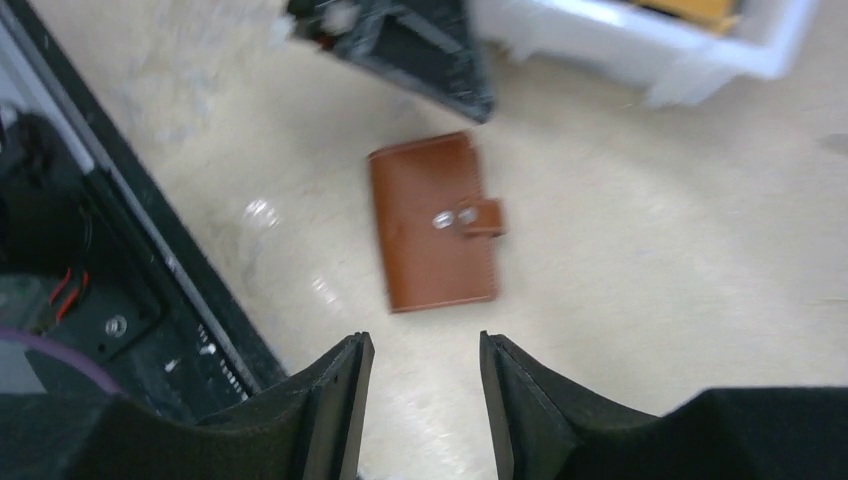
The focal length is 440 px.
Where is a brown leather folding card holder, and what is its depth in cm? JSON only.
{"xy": [440, 222], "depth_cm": 27.5}
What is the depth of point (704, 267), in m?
0.272
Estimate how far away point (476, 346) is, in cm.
29.1
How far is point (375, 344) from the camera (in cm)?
30.0
